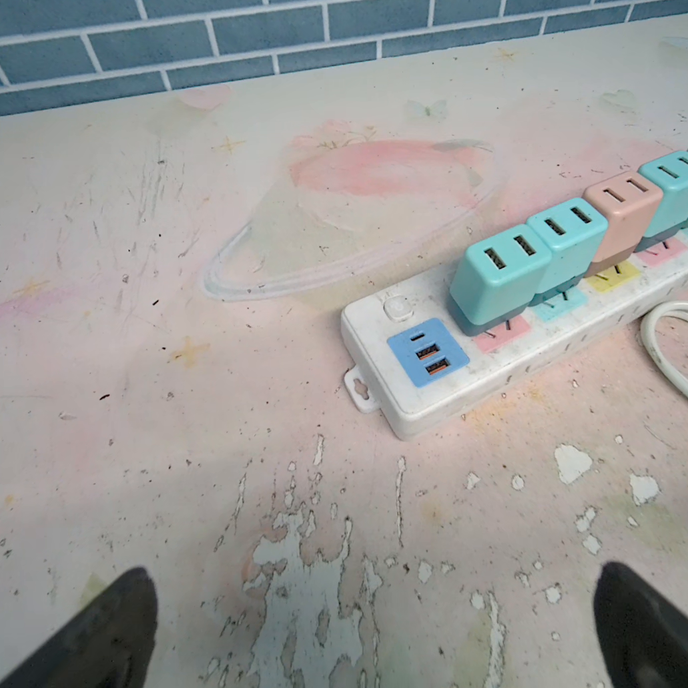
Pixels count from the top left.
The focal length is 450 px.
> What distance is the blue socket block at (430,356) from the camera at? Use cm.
24.6 centimetres
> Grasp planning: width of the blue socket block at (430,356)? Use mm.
33 millimetres
